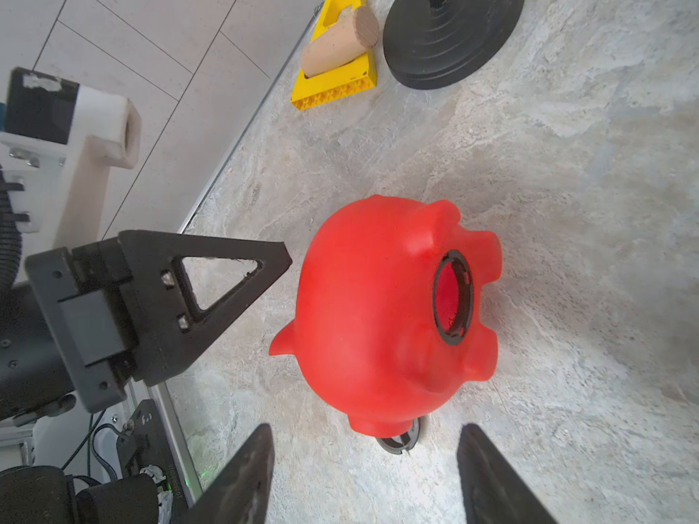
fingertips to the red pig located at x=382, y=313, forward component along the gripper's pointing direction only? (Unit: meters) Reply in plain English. Only counting the approach direction, the red pig located at x=382, y=313 is forward of the fingertip plane by 0.048 meters.
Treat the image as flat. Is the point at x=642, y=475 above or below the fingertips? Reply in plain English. The point at x=642, y=475 appears below the fingertips in the image.
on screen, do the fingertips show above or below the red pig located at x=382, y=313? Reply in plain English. In the frame, the fingertips are below the red pig located at x=382, y=313.
